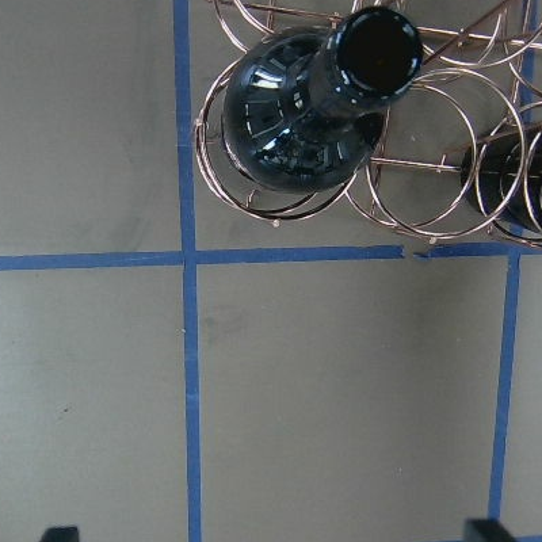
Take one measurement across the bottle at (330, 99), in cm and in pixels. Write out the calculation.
Physical size ≈ 6.7 cm
Opposite edges: (247, 52), (381, 129)
Apparent size = sqrt((381 - 247)^2 + (129 - 52)^2) = 155 px
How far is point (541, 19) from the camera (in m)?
0.425
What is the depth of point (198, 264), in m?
0.443
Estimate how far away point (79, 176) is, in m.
0.426
